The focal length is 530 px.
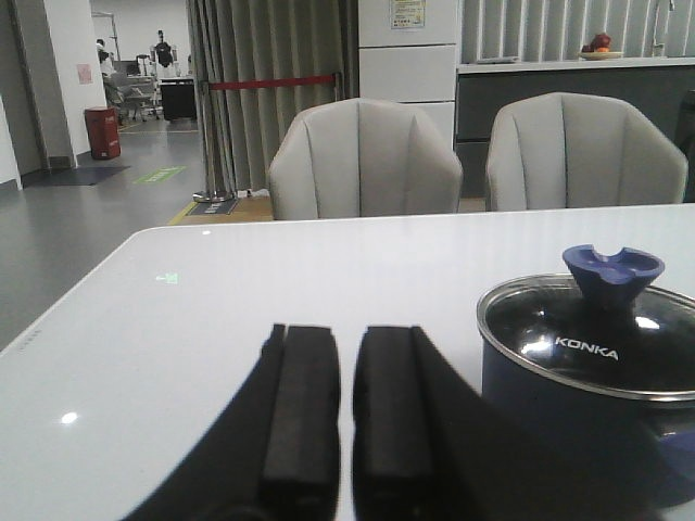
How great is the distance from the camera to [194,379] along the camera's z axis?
482mm

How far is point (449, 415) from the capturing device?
0.08 metres

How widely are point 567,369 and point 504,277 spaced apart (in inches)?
14.36

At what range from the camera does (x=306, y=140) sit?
134.3 cm

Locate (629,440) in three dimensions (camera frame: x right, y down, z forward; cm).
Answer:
(16.0, 11.6, 30.6)

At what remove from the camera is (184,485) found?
0.215 feet

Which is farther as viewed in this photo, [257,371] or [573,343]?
[573,343]

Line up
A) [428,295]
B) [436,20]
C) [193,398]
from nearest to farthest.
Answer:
[193,398]
[428,295]
[436,20]

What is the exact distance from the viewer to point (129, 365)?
50.8 centimetres

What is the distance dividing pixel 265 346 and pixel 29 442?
1.335 ft

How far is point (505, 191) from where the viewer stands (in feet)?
4.18

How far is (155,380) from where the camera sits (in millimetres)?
482

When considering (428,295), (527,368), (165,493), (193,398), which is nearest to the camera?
(165,493)

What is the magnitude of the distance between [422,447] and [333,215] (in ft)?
4.30

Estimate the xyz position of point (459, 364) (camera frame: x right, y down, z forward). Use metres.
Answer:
(0.102, 0.118, 0.491)

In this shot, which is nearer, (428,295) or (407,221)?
(428,295)

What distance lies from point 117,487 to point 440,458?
0.36 m

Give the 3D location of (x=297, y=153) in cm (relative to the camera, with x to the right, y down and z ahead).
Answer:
(-12.7, -20.5, 131.8)

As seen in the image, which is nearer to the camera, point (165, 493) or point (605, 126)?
point (165, 493)

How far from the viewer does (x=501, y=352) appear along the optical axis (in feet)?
1.13

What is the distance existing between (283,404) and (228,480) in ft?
0.06

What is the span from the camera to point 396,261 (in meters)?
0.74

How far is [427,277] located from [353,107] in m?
0.84
